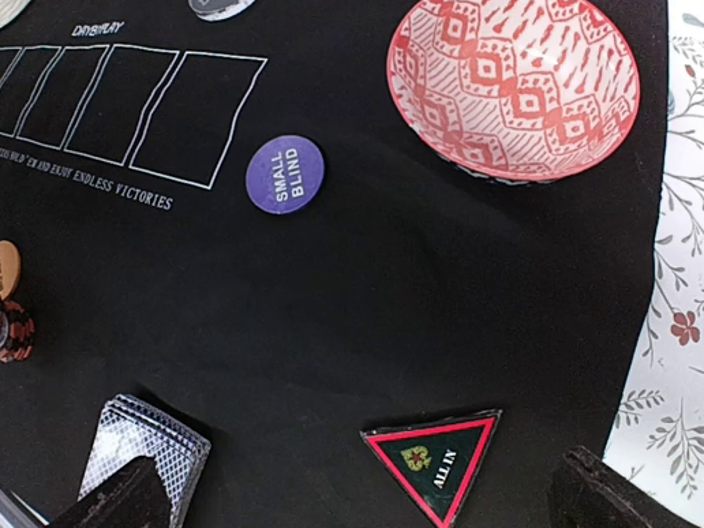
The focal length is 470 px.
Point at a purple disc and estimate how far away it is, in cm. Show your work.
Position in the image: (285, 171)
Opposite edges: (256, 204), (315, 145)
Apparent size = √((315 − 256)² + (204 − 145)²) = 83 px
Actual size ≈ 4.6 cm
Distance from the camera = focal length × actual size ÷ apparent size = 470 × 4.6 ÷ 83 = 26.0 cm
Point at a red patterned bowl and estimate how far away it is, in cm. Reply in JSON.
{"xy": [512, 75], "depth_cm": 23.5}
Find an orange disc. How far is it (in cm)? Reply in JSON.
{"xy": [3, 257], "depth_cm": 29.1}
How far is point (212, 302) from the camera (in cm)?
24.8
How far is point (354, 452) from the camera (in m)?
0.214
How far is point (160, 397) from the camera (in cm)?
24.1
